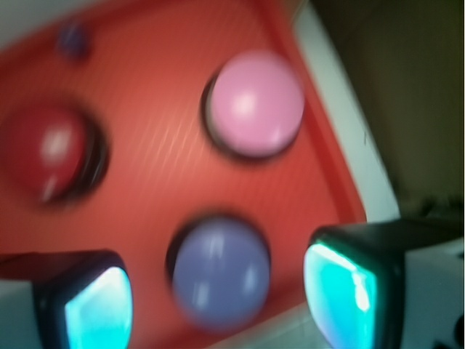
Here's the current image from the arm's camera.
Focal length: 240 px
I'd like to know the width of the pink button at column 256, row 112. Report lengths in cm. approximately 7.3 cm
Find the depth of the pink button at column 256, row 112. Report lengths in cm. approximately 18.1 cm
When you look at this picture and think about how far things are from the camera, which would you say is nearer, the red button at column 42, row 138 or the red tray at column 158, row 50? the red button
